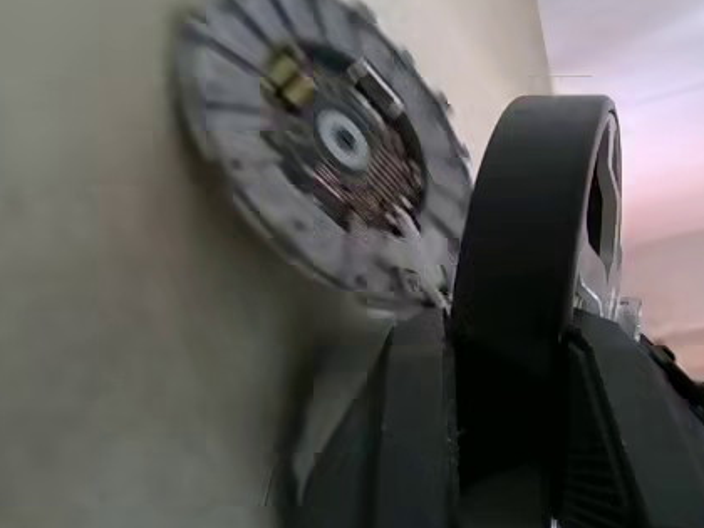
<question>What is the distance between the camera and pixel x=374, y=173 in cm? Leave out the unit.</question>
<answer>16.3</answer>
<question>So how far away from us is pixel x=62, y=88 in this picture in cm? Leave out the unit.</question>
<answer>10.6</answer>
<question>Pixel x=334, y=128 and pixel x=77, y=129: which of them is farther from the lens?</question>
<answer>pixel x=334, y=128</answer>
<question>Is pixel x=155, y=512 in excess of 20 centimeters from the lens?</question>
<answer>no</answer>
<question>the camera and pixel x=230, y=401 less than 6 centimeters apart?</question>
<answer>no</answer>
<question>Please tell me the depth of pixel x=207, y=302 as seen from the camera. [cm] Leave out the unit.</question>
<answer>12.3</answer>
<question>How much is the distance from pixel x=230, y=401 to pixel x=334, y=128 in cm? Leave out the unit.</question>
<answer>6.8</answer>
